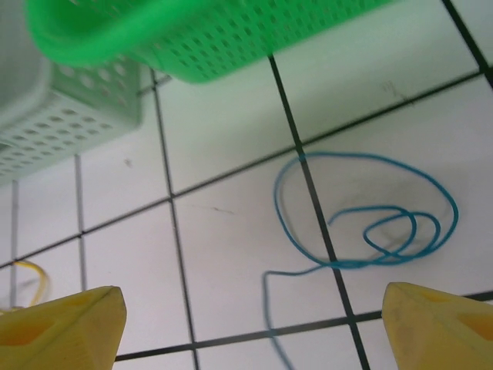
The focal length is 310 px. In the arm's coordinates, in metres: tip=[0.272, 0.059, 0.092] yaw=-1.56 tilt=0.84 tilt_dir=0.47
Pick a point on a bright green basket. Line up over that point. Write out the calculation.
Bright green basket: pixel (196, 40)
Going straight down, the gripper lands at: (320, 287)
Error right in the picture: about -0.041 m
Error up in the picture: about 0.128 m
Picture right, in the arm's axes = (cos(yaw), sin(yaw)) = (cos(-1.56), sin(-1.56)) = (0.011, -1.000)
Picture up, in the arm's axes = (-sin(yaw), cos(yaw)) = (1.000, 0.011)
Move = error right * picture right + error up * picture up = -0.041 * (0.011, -1.000) + 0.128 * (1.000, 0.011) = (0.128, 0.042) m
New position = tip + move = (0.272, 0.059) + (0.128, 0.042) = (0.400, 0.101) m
Distance to move = sqrt(0.128^2 + 0.042^2) = 0.135 m
Lined up to begin with (within 0.02 m)? 0.135 >= 0.02, so no
